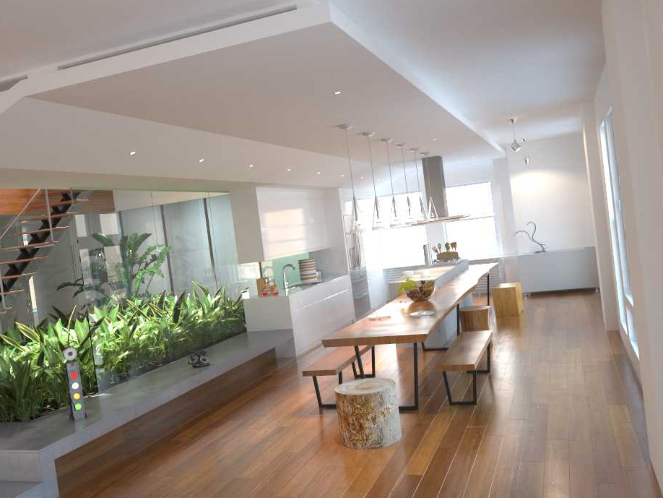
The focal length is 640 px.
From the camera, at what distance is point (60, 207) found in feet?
26.5

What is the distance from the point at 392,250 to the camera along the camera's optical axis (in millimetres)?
13174

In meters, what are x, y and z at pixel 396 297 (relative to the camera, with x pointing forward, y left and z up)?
(8.08, -0.81, -0.61)

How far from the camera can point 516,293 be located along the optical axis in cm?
940

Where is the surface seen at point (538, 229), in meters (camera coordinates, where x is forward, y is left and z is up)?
(11.57, -3.73, 0.35)

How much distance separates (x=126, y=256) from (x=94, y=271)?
0.50 metres

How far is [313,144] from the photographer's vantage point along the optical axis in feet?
22.7

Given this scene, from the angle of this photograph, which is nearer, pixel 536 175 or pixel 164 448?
pixel 164 448

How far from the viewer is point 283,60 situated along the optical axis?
3.40 m

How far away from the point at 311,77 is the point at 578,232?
8747mm

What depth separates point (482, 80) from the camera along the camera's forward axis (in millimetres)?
5497

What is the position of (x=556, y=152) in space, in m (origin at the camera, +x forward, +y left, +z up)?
(11.37, -3.98, 1.71)

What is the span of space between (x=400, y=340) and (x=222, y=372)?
2.32m

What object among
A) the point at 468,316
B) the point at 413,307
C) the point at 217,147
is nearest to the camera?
the point at 217,147

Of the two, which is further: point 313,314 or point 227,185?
point 313,314

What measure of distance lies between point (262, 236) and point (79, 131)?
14.2 ft

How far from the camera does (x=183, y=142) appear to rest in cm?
527

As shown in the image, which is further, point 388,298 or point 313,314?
point 388,298

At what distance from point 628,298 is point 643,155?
3.05 metres

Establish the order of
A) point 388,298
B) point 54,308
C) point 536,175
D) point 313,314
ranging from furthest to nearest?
point 388,298, point 536,175, point 313,314, point 54,308

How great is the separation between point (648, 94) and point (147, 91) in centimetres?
268

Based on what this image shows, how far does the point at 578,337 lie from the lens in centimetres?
749

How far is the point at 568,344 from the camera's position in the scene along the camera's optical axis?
718cm
